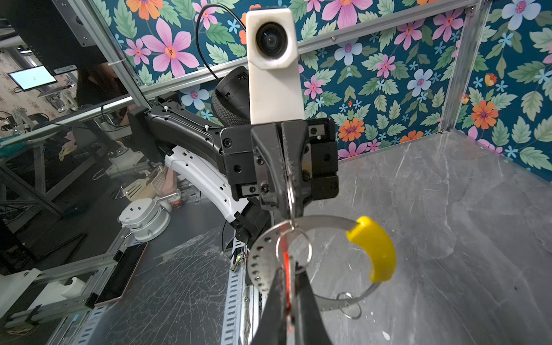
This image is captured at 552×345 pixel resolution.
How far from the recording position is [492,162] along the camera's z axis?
579 mm

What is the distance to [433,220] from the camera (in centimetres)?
48.6

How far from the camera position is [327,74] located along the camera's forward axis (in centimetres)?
63.6

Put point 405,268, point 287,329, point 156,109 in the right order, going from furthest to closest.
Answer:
1. point 405,268
2. point 156,109
3. point 287,329

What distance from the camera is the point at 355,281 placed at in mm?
425

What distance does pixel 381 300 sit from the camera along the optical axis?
38.9cm

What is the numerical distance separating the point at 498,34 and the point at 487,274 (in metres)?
0.612

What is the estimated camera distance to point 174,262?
55.8 cm

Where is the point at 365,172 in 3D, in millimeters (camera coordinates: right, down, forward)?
(262, 18, 668)

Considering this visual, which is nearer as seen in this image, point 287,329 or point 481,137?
point 287,329

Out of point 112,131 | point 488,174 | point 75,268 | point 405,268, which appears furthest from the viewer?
point 112,131

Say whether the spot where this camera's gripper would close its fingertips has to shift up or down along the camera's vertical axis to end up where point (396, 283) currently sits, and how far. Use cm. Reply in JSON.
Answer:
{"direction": "down", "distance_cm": 17.8}

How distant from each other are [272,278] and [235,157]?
0.110 m

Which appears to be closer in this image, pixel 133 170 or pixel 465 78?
pixel 465 78

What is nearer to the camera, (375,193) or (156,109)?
(156,109)

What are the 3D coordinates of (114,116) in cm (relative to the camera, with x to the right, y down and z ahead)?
(-60.8, -16.3, 67.0)

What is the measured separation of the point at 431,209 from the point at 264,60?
0.566 m

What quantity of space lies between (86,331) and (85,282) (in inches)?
6.93

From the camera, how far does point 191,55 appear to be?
556 mm

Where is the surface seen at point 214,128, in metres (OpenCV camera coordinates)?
(-0.126, -0.059, 0.324)

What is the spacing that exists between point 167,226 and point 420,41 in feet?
3.344

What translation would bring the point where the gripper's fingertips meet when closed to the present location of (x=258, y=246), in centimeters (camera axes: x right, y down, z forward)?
(-1.6, -0.8, 1.4)

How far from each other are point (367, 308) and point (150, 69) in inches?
31.03

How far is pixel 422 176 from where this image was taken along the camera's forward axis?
598 mm

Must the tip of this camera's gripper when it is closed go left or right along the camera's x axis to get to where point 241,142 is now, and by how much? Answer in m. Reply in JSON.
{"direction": "left", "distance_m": 0.039}

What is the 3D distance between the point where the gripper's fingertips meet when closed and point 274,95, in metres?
0.129

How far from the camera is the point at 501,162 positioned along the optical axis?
1.867 feet
